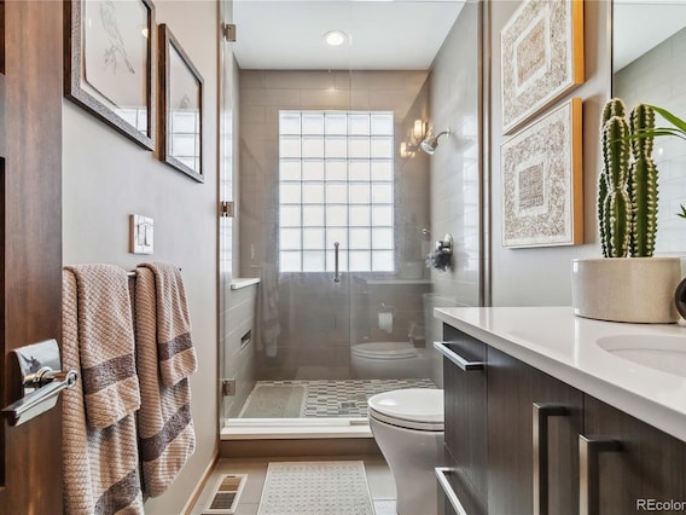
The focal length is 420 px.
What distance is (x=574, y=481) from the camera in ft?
1.89

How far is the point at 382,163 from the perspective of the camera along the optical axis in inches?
115

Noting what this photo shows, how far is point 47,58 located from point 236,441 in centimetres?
206

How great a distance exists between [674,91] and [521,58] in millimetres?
825

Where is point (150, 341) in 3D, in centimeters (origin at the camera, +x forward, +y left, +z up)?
(108, 50, -22)

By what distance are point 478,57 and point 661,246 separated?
1.60m

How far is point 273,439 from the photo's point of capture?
87.8 inches

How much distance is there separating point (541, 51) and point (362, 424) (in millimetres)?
1953

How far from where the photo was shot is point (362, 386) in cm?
277

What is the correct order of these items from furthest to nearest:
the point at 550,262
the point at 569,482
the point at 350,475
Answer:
the point at 350,475 → the point at 550,262 → the point at 569,482

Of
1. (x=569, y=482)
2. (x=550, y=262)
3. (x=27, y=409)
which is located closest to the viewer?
(x=27, y=409)

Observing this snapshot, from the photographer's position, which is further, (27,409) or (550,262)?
(550,262)

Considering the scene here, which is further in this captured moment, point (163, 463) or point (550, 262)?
point (550, 262)

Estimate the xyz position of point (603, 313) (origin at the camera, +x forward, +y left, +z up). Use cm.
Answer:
(98, -59, -13)

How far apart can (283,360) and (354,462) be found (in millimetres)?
975

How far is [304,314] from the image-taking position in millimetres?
2982

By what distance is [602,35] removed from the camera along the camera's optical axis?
1.29 m

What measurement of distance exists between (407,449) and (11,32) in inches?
62.9

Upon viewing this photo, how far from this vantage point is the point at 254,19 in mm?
2605

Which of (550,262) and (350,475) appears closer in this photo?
(550,262)

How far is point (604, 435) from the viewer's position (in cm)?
52

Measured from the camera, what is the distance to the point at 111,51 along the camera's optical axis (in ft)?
3.45

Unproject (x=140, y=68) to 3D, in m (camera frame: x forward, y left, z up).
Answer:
(1.22, 0.60, 0.56)
